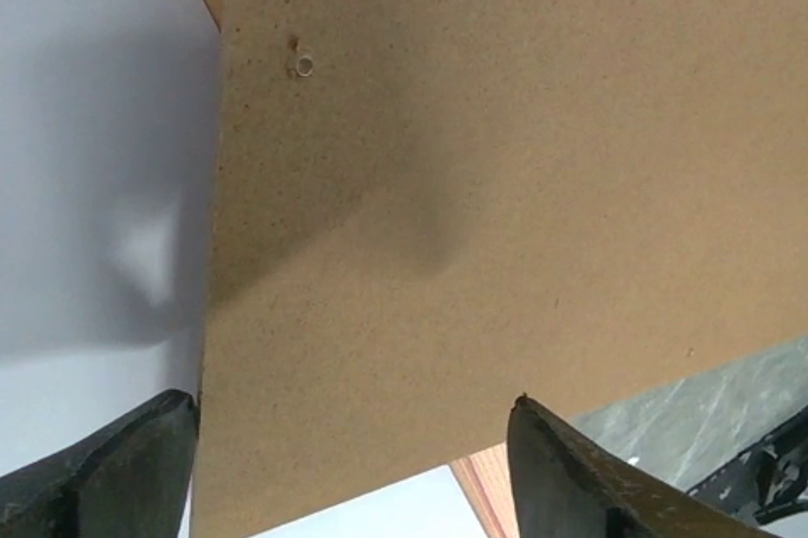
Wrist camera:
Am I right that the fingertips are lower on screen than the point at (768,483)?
no
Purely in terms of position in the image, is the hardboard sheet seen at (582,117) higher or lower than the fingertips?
higher
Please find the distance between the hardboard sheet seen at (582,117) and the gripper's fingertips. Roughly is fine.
3 inches
